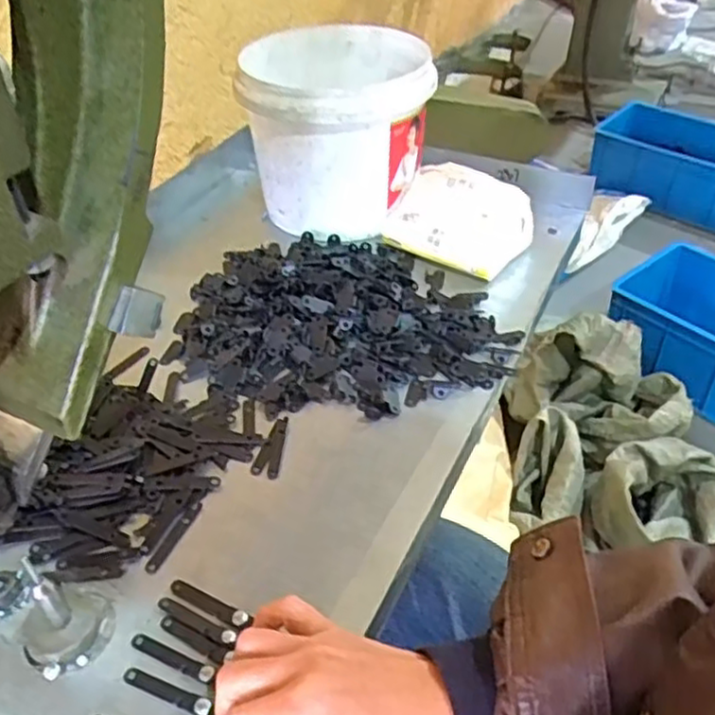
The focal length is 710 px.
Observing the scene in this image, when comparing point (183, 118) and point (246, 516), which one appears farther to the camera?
point (183, 118)

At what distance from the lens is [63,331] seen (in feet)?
0.980

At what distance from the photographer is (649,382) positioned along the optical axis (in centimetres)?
148.2

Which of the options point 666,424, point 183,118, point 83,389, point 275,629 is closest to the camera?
point 83,389

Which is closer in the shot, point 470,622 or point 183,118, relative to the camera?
point 470,622

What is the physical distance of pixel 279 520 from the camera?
455 millimetres

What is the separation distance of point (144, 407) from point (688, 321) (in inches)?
59.09

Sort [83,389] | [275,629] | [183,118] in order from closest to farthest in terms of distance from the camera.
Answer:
[83,389] → [275,629] → [183,118]

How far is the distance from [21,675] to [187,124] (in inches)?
68.30

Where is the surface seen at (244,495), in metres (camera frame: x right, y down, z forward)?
(-0.075, 0.092, 0.474)

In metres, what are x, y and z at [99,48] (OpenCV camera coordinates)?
(-0.102, -0.122, 0.282)

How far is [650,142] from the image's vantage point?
2371 millimetres

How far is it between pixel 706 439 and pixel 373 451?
130.3cm

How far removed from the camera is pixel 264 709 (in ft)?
1.008

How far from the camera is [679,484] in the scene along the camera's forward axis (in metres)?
1.387

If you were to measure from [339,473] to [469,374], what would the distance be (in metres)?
0.140

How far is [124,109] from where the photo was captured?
283mm

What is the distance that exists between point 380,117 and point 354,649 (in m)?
0.462

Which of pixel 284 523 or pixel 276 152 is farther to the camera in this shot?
pixel 276 152

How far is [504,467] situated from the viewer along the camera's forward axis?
4.600ft

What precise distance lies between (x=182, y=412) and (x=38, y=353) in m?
0.229

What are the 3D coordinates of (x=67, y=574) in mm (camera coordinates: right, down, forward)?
(-175, 131, 429)

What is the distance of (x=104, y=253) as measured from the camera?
290 millimetres
